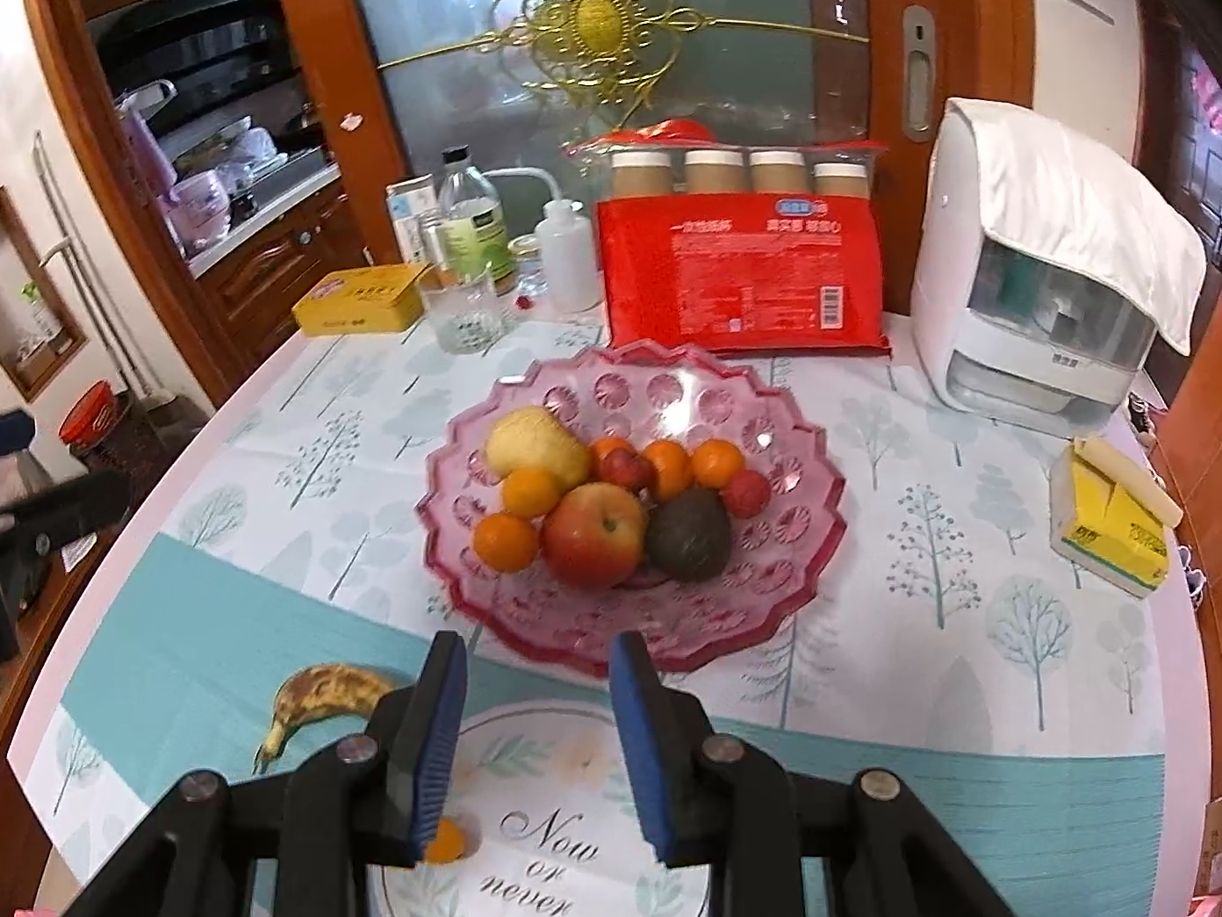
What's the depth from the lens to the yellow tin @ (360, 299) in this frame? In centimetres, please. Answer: Around 62.4 centimetres
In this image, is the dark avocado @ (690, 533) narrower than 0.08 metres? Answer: Yes
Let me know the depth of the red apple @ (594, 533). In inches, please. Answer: Around 12.9 inches
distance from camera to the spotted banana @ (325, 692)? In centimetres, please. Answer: Around 31.9 centimetres
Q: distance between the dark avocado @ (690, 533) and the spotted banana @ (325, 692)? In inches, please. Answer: Around 10.1 inches
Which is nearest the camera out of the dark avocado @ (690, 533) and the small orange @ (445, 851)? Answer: The small orange
